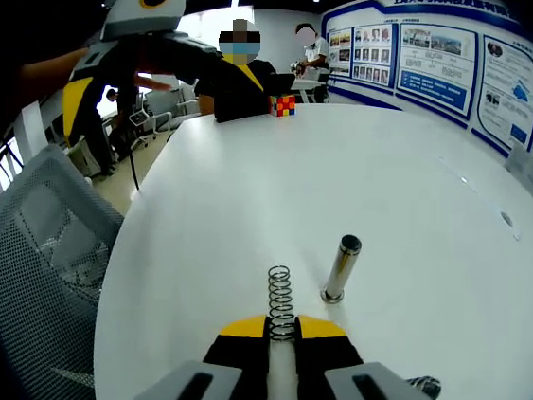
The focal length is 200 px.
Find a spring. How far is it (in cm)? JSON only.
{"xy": [280, 297], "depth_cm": 13.6}
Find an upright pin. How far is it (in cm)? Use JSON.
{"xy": [341, 269], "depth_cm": 10.5}
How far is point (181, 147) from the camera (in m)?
0.360
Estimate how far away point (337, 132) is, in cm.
38.7
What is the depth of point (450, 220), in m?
0.188
